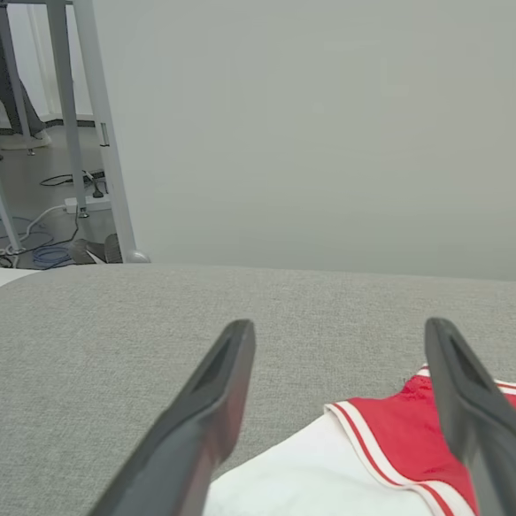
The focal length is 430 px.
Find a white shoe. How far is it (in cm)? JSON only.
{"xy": [15, 142], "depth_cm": 250.2}
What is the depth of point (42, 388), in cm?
29.6
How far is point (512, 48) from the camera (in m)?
0.543
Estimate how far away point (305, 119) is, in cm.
61.6
